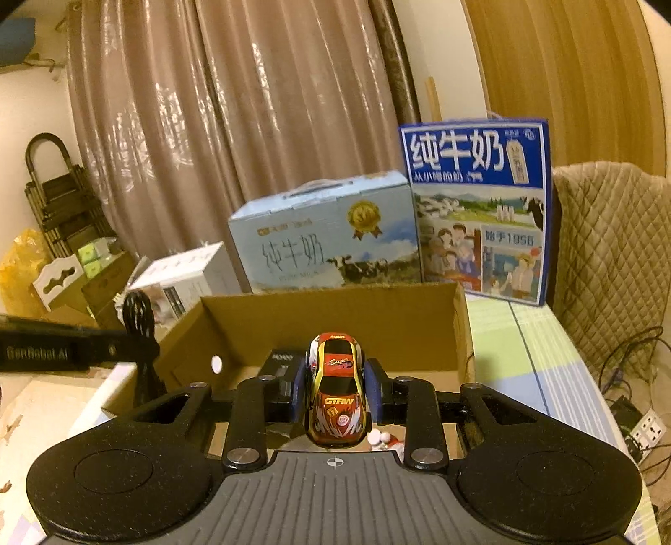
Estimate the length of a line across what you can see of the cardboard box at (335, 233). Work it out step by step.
True size ≈ 26.9 cm
Endpoints: (235, 244), (415, 225)
Size in the image = √((415 - 235)² + (244 - 225)²) = 181 px
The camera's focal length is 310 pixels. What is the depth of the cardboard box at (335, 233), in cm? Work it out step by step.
Distance = focal length · true size / size in the image = 310 · 26.9 / 181 = 46.1 cm
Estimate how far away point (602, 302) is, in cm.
47.0
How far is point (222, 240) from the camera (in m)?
1.531
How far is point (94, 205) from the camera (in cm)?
146.7
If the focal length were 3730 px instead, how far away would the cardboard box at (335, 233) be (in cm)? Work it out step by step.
Distance = focal length · true size / size in the image = 3730 · 26.9 / 181 = 554.3 cm
